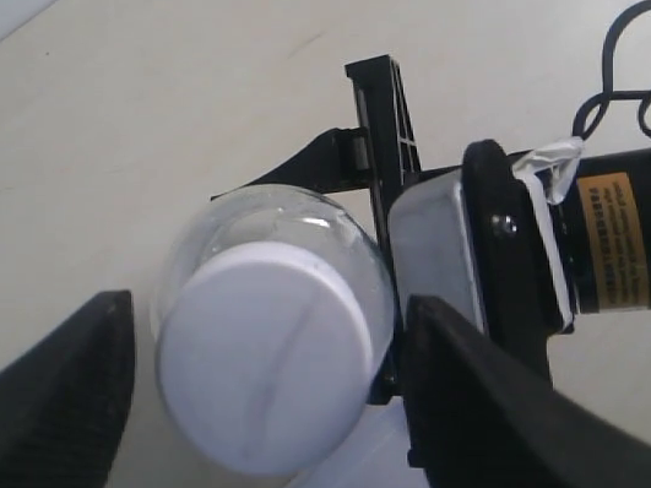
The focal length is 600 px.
**Estimate the straight-line distance from the gripper tips to the white bottle cap located at (267, 359). Report lengths in cm.**
1.3cm.

